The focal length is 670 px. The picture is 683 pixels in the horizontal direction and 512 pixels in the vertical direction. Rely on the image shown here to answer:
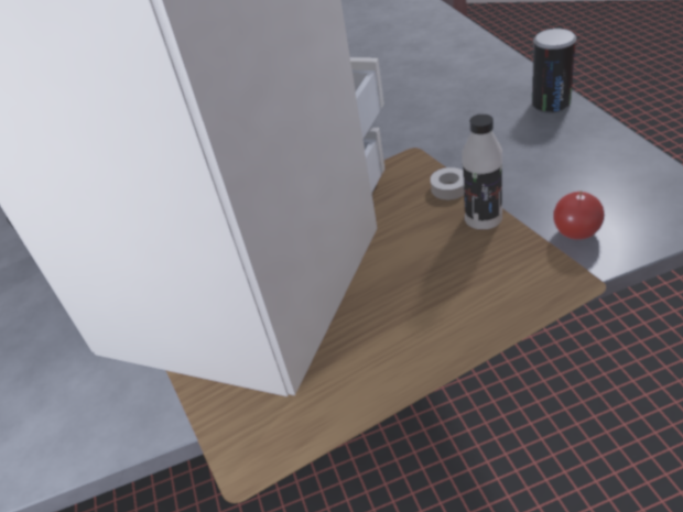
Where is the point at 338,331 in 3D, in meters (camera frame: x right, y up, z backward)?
(-0.004, -0.096, -0.837)

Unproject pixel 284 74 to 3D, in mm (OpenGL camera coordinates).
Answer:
(-56, 178, -656)

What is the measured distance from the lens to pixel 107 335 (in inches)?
32.59

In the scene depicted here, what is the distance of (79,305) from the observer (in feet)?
2.631

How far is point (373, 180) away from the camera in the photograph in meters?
1.022

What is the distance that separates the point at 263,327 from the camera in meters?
0.698

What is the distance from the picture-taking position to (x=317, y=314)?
0.809 metres

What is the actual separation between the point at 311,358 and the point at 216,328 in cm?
13.3

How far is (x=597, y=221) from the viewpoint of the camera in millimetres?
857

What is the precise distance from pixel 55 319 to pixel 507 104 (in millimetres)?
820

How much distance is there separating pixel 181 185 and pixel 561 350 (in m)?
1.299

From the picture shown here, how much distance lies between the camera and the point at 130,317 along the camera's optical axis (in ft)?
2.556

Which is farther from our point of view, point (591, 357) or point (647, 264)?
point (591, 357)

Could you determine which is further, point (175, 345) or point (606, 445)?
point (606, 445)

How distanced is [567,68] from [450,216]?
342 mm

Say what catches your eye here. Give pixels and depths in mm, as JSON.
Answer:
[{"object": "bottle", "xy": [483, 174], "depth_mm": 878}, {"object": "can", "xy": [553, 71], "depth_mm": 1083}]

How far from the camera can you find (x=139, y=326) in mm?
786

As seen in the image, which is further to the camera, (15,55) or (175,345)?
(175,345)
